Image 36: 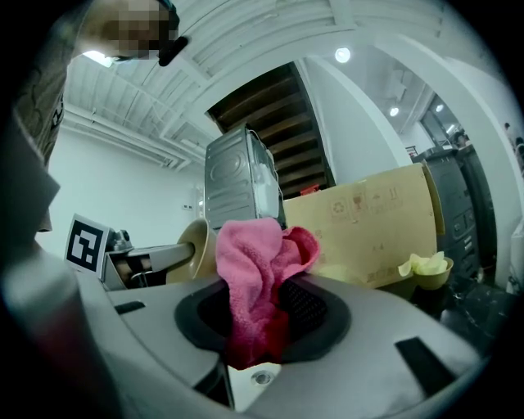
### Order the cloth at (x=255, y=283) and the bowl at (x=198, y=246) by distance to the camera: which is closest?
The cloth

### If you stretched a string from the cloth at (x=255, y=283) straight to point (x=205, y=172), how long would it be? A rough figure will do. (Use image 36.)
Approximately 113 centimetres

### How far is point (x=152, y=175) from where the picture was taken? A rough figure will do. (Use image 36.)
Approximately 170 centimetres

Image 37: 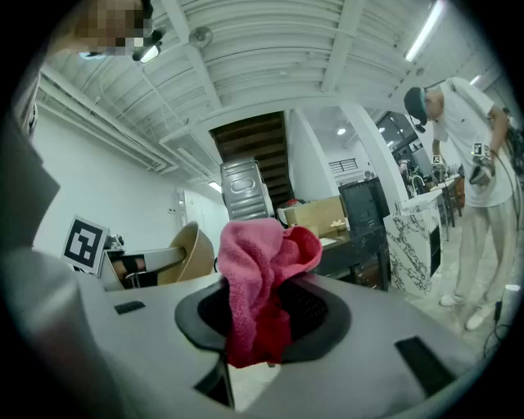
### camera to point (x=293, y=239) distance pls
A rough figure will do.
Approximately 11 centimetres

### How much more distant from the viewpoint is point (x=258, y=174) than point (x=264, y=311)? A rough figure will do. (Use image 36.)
Approximately 79 centimetres

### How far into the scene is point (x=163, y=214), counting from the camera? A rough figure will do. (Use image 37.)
Approximately 195 centimetres

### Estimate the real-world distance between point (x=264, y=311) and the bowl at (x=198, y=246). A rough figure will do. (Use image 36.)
Approximately 15 centimetres

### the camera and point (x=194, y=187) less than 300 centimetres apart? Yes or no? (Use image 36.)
Yes

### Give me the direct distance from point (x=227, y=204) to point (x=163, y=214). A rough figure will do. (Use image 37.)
Approximately 153 centimetres

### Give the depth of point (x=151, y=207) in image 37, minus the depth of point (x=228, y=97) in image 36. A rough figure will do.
42 centimetres

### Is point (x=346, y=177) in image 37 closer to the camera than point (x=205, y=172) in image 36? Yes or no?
No

